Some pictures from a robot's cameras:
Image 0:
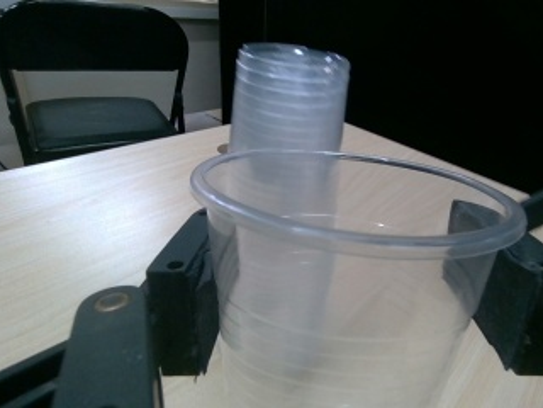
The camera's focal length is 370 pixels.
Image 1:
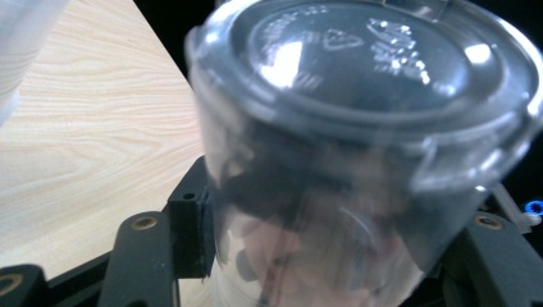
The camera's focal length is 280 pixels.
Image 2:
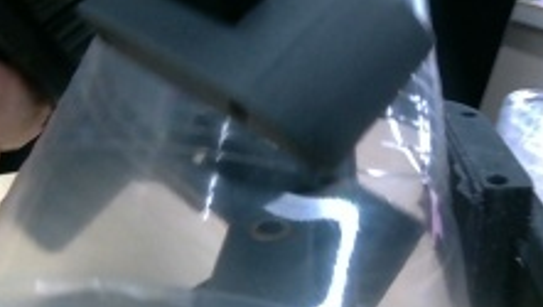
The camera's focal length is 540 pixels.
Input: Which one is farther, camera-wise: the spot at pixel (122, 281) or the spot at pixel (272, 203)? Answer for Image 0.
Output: spot at pixel (122, 281)
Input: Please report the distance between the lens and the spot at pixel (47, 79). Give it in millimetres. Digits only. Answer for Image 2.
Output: 138
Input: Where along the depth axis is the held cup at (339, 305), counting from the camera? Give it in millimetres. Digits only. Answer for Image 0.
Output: 62
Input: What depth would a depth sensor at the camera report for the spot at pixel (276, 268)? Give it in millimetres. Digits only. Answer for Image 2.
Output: 63
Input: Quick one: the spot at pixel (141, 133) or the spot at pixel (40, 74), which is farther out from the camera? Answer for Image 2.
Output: spot at pixel (40, 74)
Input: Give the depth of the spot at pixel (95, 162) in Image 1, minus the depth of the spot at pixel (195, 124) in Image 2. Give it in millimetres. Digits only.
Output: 191
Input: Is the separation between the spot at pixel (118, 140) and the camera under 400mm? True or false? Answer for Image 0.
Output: False
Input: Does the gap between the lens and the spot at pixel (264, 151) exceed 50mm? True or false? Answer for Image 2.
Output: True
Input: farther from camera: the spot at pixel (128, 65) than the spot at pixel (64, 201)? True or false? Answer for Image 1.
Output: True
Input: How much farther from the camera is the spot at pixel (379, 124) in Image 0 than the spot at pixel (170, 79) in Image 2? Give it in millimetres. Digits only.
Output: 997
